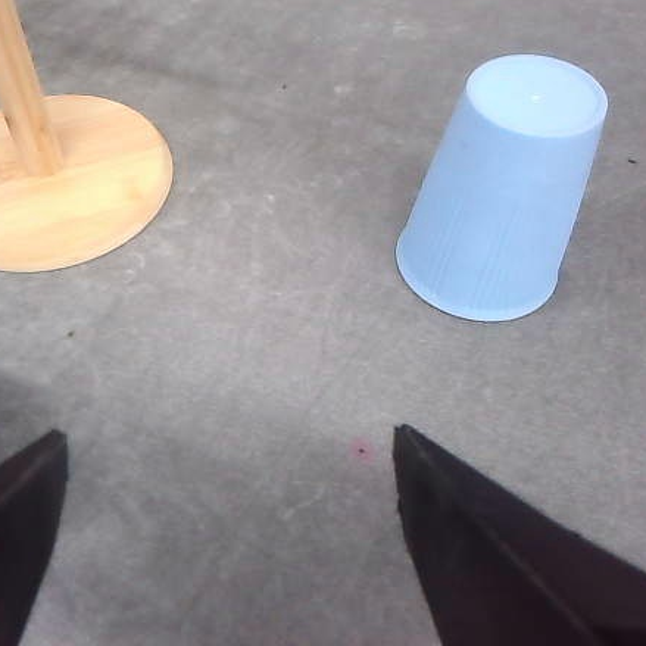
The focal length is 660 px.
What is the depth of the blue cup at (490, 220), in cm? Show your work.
Actual size ≈ 12.7 cm
Endpoints: (459, 315), (545, 56)
Apparent size = √((545 - 459)² + (315 - 56)²) = 273 px
Distance = focal length · actual size / apparent size = 660 · 12.7 / 273 = 30.7 cm
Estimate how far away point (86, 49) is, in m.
0.519
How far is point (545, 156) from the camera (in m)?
0.274
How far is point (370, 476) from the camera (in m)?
0.295
